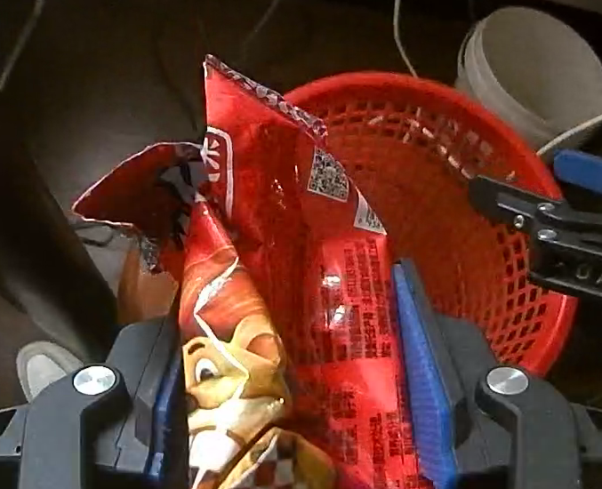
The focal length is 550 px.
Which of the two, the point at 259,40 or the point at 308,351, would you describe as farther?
the point at 259,40

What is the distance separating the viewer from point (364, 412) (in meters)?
0.095

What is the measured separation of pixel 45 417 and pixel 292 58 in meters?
1.013

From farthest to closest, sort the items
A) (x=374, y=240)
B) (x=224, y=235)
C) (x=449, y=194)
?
1. (x=449, y=194)
2. (x=374, y=240)
3. (x=224, y=235)

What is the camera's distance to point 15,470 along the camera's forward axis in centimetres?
6.9

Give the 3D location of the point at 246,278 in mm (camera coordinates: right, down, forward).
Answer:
(-9, 6, 94)

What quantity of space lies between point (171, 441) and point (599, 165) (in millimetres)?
254

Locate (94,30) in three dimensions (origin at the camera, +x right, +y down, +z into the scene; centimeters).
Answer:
(-40.9, -40.6, 96.0)

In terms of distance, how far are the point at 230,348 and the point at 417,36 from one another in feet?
3.628

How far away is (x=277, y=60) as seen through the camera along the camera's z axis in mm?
1003

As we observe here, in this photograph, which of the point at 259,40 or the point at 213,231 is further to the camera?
the point at 259,40

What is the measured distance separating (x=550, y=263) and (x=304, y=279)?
11.1 cm

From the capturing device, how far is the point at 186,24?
0.999 meters

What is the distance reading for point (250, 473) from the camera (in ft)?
0.248

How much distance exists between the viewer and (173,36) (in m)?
0.986

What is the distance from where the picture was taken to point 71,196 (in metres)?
0.851

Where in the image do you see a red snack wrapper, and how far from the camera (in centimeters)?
(299, 291), 10.7 centimeters

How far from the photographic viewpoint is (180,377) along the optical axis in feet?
0.300

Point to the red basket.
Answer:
(441, 228)
